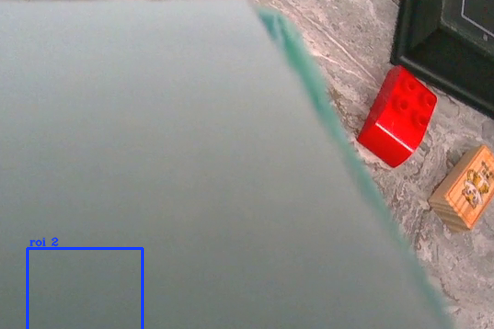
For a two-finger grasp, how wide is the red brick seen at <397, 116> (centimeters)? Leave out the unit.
3.6
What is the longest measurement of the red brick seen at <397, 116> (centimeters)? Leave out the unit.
5.5
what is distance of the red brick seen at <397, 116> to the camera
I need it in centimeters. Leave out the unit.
21.5
